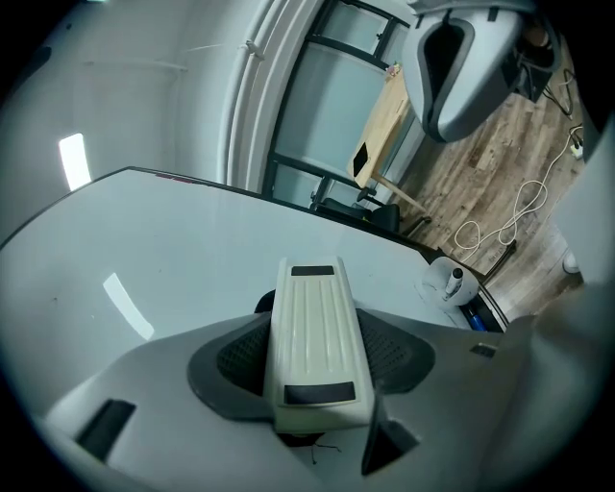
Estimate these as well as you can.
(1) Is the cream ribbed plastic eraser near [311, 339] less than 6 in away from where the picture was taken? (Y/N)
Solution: Y
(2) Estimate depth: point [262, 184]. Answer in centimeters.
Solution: about 224.5 cm
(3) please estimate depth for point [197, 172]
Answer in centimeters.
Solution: about 163.0 cm
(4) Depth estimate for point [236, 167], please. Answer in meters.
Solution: about 1.588 m
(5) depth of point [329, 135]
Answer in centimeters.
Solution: about 176.3 cm
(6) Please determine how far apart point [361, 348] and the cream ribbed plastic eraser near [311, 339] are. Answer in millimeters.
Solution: about 27 mm
